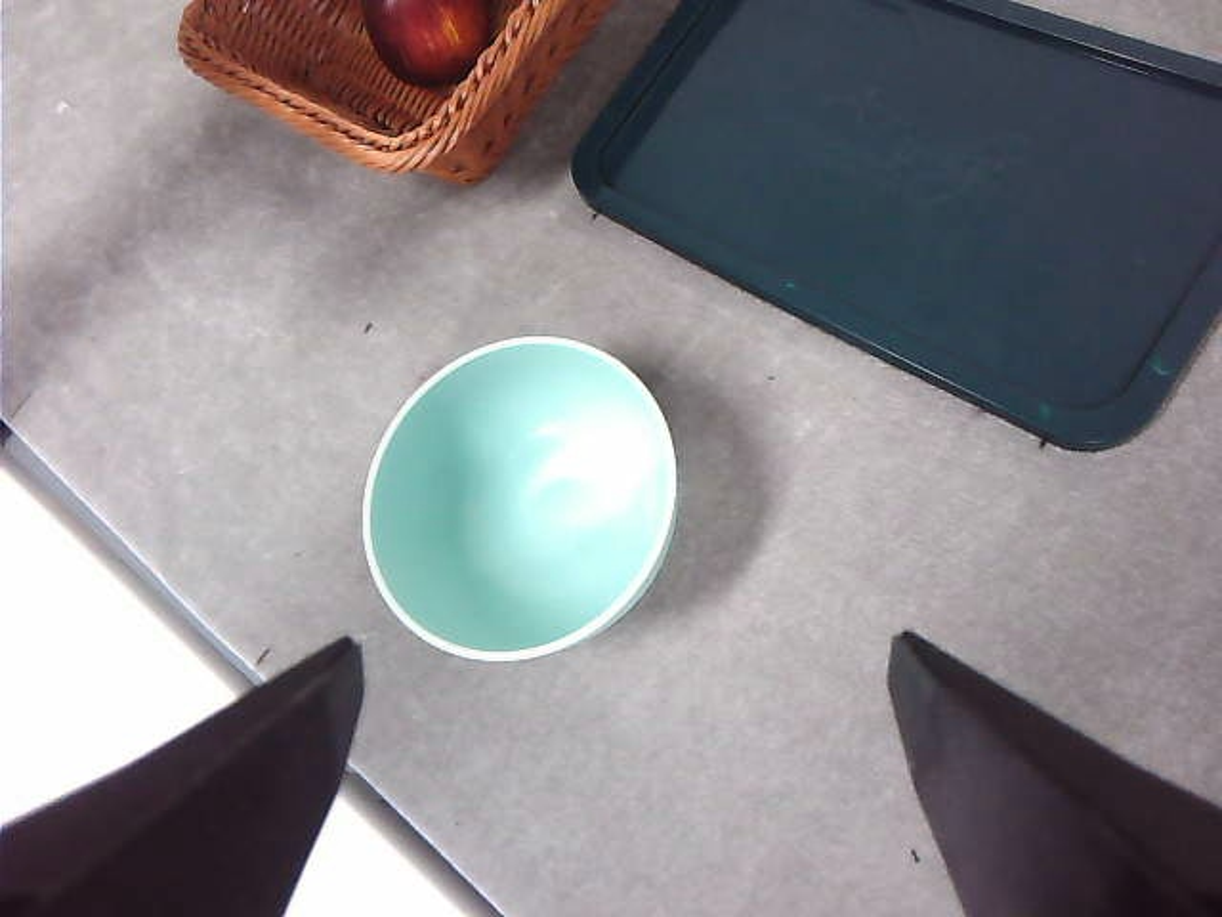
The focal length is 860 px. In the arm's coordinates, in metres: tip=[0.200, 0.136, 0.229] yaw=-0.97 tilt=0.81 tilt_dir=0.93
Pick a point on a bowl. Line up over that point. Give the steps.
Bowl: at (522, 499)
Going straight down, the gripper lands at: (809, 752)
Offset right in the picture ≈ -0.112 m
Offset up in the picture ≈ 0.101 m
Picture right, in the arm's axes = (cos(yaw), sin(yaw)) = (cos(-0.97), sin(-0.97)) = (0.565, -0.825)
Picture up, in the arm's axes = (-sin(yaw), cos(yaw)) = (0.825, 0.565)
Move = offset right × picture right + offset up × picture up = -0.112 × (0.565, -0.825) + 0.101 × (0.825, 0.565) = (0.020, 0.149) m
Goal = tip + move = (0.200, 0.136) + (0.020, 0.149) = (0.220, 0.285) m
Distance to move = √(0.020² + 0.149²) = 0.150 m
Lined up to begin with (within 0.02 m)? 0.150 ≥ 0.02, so no
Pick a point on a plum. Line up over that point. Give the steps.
Plum: at (428, 29)
Going straight down, the gripper lands at: (809, 752)
Offset right in the picture ≈ -0.149 m
Offset up in the picture ≈ 0.319 m
Picture right, in the arm's axes = (cos(yaw), sin(yaw)) = (cos(-0.97), sin(-0.97)) = (0.565, -0.825)
Picture up, in the arm's axes = (-sin(yaw), cos(yaw)) = (0.825, 0.565)
Move = offset right × picture right + offset up × picture up = -0.149 × (0.565, -0.825) + 0.319 × (0.825, 0.565) = (0.179, 0.303) m
Goal = tip + move = (0.200, 0.136) + (0.179, 0.303) = (0.379, 0.439) m
Distance to move = √(0.179² + 0.303²) = 0.352 m
Lined up to begin with (within 0.02 m)? 0.352 ≥ 0.02, so no
